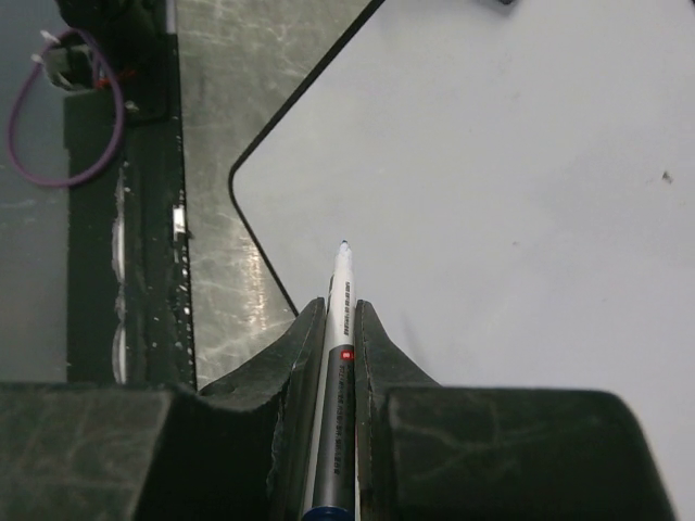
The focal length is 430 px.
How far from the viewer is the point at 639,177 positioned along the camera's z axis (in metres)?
0.211

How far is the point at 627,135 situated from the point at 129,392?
0.243 meters

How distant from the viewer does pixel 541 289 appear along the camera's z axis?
247 mm

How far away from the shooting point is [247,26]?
0.495 meters

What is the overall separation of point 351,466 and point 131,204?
1.394 feet

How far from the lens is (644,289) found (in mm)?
227

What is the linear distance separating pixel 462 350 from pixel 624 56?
183mm

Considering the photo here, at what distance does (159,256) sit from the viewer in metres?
0.419

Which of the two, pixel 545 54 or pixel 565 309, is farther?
pixel 565 309

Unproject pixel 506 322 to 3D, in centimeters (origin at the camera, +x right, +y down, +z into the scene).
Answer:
(9.2, 3.9, 26.1)

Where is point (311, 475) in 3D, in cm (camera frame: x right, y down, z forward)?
(-1.0, 4.7, 9.1)

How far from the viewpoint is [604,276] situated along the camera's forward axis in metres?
0.232

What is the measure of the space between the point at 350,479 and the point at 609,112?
0.697 feet

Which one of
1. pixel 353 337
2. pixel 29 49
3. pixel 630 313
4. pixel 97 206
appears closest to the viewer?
pixel 353 337

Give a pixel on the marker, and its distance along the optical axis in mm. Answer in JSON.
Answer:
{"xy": [342, 309], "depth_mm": 140}

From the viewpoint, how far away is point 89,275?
1.358ft

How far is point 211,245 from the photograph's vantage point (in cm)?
42.3

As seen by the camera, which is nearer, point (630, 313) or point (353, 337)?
point (353, 337)

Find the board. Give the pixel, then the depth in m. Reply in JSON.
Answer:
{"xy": [500, 163], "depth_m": 0.237}
